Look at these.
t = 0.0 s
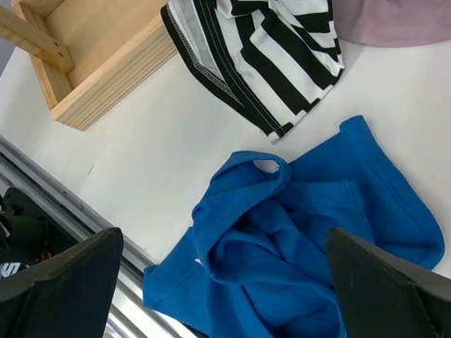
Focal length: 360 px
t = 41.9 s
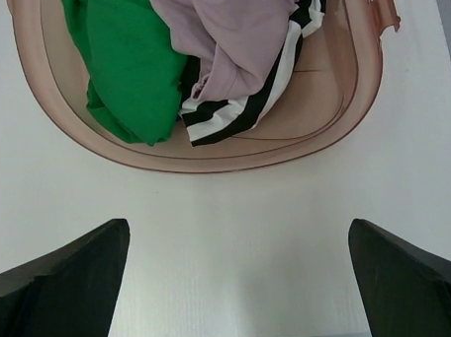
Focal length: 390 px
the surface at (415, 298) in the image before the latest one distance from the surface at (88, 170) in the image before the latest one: 47.7 cm
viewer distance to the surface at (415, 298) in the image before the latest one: 7.9 cm
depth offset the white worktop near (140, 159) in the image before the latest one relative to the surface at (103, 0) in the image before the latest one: -8.3 cm
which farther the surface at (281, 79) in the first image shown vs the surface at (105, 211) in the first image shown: The surface at (105, 211) in the first image shown
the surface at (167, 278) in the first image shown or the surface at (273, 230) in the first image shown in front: The surface at (273, 230) in the first image shown
